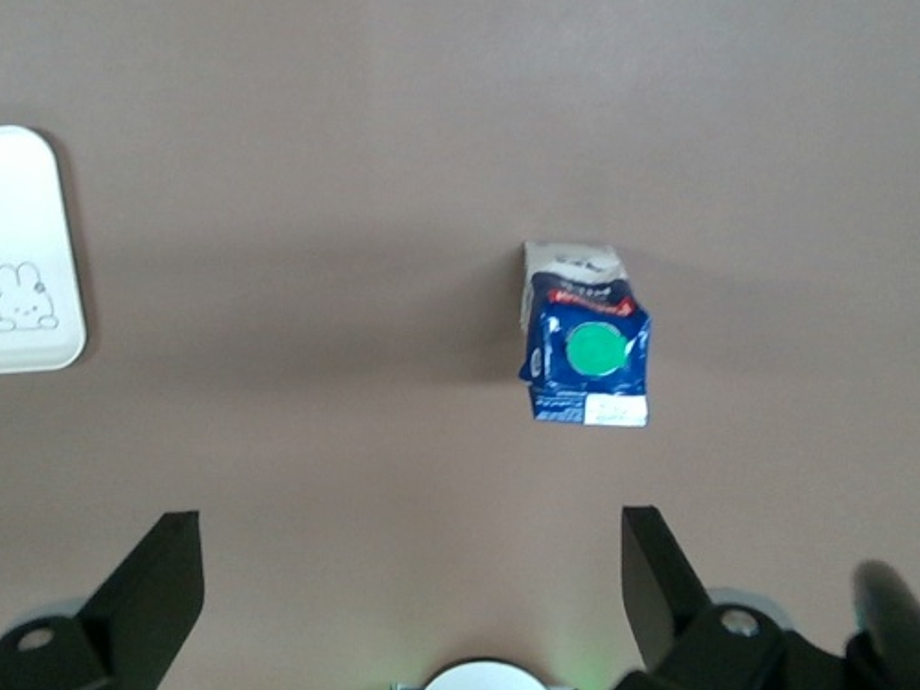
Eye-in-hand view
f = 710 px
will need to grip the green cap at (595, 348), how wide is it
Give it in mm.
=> I'd say 35 millimetres.
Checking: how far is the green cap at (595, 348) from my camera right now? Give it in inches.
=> Estimated at 16.9 inches.
